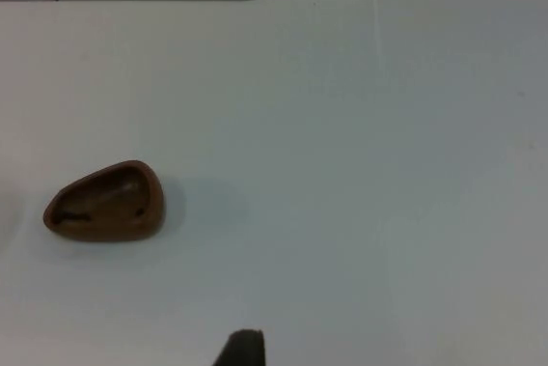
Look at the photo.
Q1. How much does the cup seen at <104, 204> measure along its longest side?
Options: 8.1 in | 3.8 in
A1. 3.8 in

